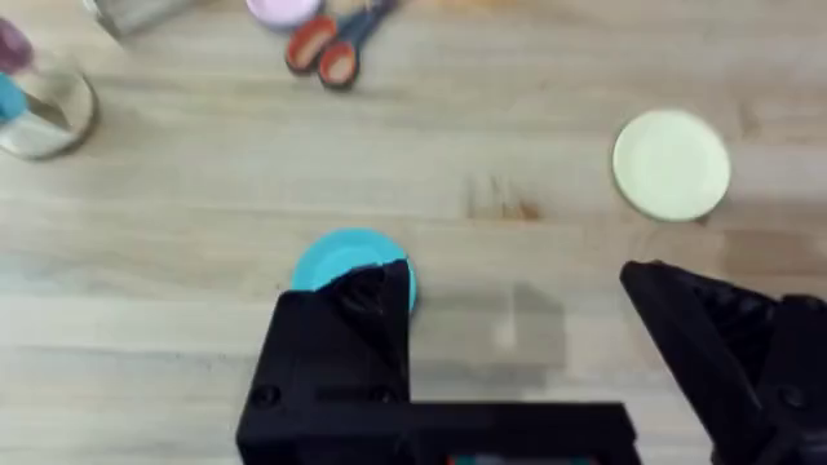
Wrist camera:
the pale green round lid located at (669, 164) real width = 4.5 inches
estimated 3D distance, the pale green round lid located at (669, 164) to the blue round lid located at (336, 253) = 13.4 inches
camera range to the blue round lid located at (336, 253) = 17.5 inches
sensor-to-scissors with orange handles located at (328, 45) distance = 19.1 inches
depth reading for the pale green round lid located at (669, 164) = 18.4 inches
